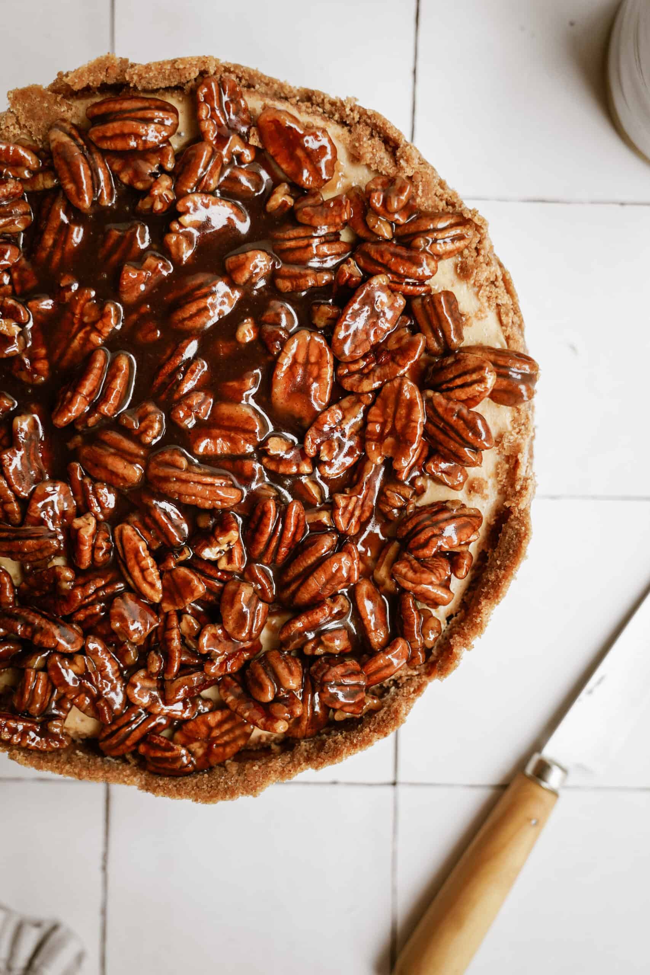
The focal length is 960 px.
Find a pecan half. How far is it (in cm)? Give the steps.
Location: (396, 424)
Edges: (395, 470), (403, 376)
Size in the image = √((403 - 395)² + (470 - 376)²) = 94 px
Physical size ≈ 3.0 cm
Distance = focal length · physical size / size in the image = 960 · 3.0 / 94 = 30.6 cm
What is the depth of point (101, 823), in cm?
38.1
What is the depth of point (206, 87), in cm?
30.8
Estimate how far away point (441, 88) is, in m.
0.376
